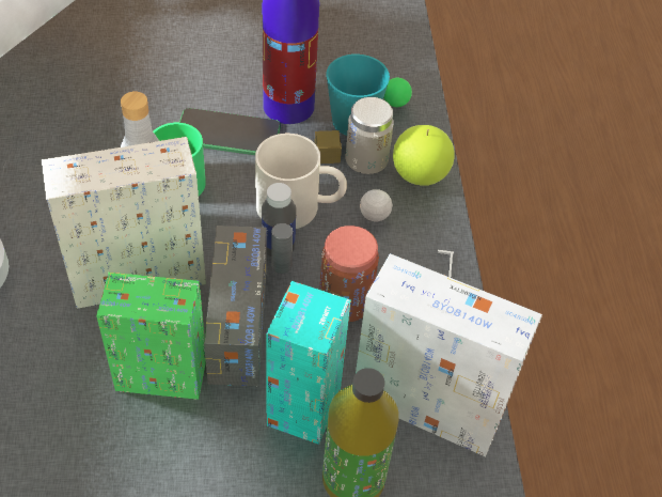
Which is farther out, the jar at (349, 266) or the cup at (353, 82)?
cup
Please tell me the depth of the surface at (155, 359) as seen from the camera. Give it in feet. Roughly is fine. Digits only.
3
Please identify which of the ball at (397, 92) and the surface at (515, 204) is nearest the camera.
ball at (397, 92)
